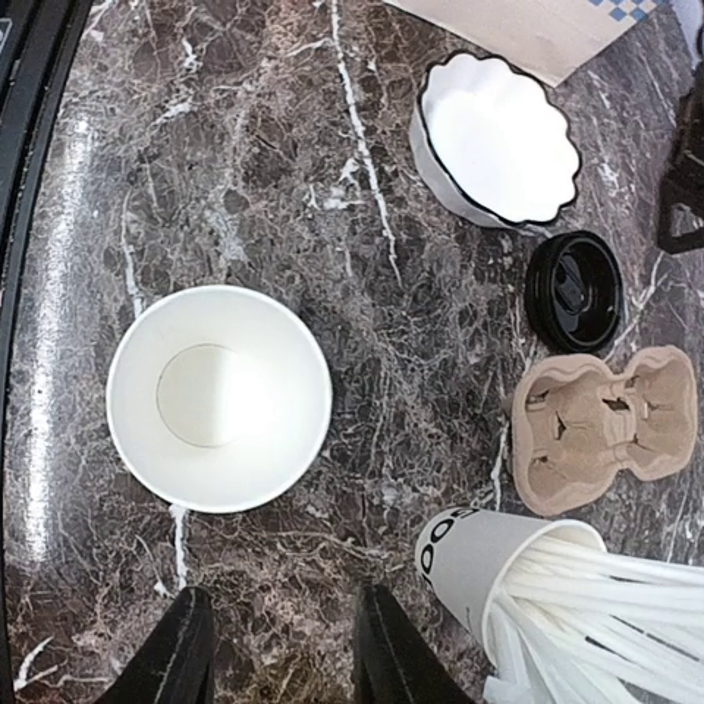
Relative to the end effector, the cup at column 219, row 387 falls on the left.
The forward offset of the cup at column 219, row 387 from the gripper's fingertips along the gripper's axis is 0.197 m.
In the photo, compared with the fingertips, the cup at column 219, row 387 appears higher.
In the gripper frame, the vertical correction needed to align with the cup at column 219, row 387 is 0.060 m down.
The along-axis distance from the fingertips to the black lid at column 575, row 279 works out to 0.268 m.
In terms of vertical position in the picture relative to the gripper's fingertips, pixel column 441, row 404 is further up.
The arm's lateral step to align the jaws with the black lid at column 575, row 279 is 0.223 m right.
